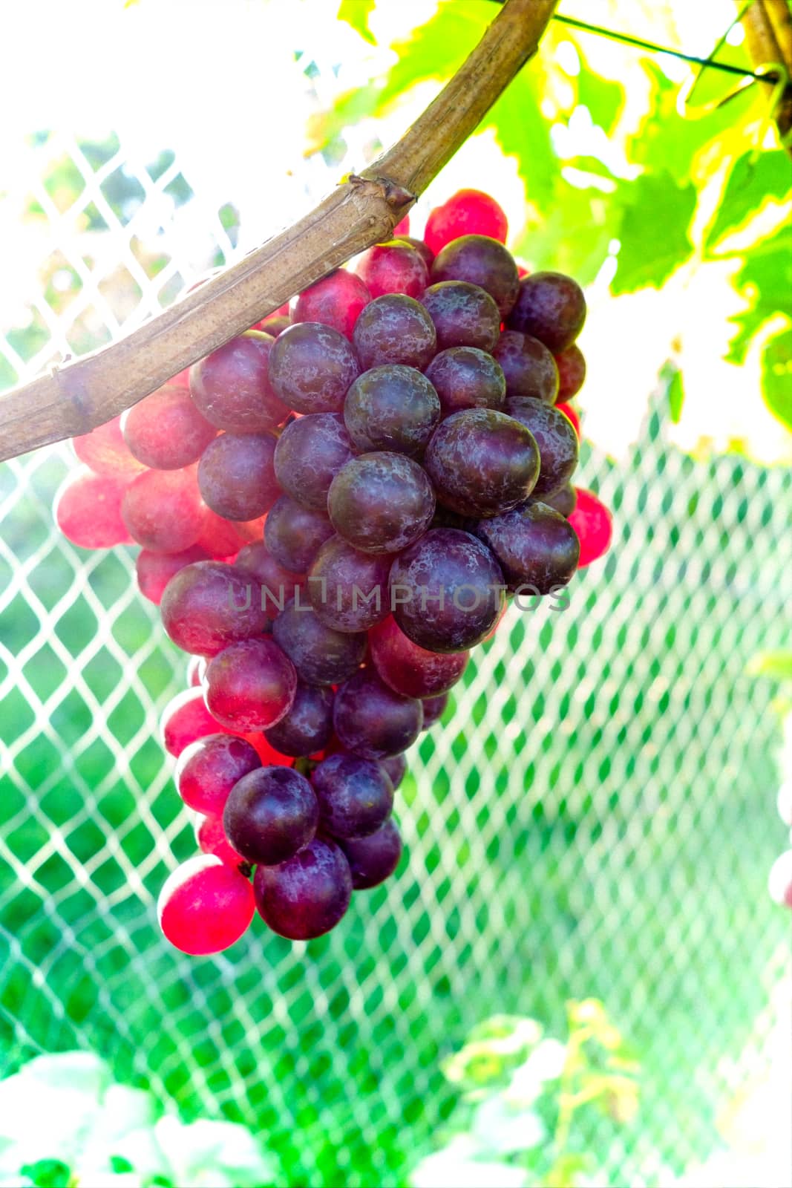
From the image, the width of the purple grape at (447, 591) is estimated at 0.02 m.
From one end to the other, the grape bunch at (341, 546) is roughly 0.17 m.
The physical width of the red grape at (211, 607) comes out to 0.02 m.
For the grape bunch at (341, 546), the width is 0.10 m.
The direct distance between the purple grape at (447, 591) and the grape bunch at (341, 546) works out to 0.03 m.
